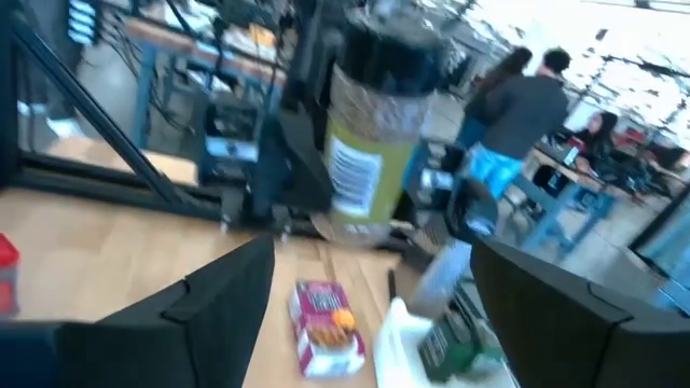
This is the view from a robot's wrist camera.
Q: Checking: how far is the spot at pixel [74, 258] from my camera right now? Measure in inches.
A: 17.2
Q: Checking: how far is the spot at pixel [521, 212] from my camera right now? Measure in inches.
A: 147.8
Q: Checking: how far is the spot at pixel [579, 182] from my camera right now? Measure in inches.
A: 118.5
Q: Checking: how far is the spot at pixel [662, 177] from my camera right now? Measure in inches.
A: 132.5
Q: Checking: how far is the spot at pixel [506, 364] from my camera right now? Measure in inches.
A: 19.3
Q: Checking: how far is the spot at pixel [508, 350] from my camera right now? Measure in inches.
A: 3.5
